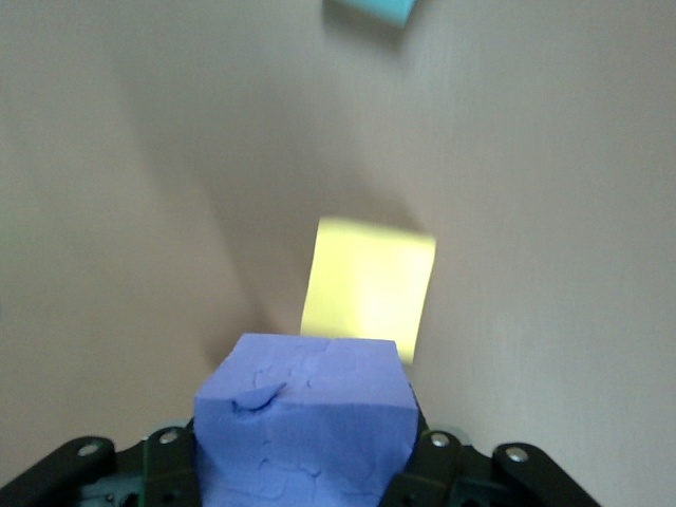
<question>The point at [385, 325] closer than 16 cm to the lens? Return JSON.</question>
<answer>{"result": false}</answer>
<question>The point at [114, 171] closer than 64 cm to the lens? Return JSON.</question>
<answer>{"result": true}</answer>
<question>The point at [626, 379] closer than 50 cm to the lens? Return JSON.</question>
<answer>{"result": true}</answer>
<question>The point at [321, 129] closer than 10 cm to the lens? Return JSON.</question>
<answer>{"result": false}</answer>
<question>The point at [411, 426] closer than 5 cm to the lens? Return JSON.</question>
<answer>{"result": false}</answer>
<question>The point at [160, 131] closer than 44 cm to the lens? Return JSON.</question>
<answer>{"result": true}</answer>
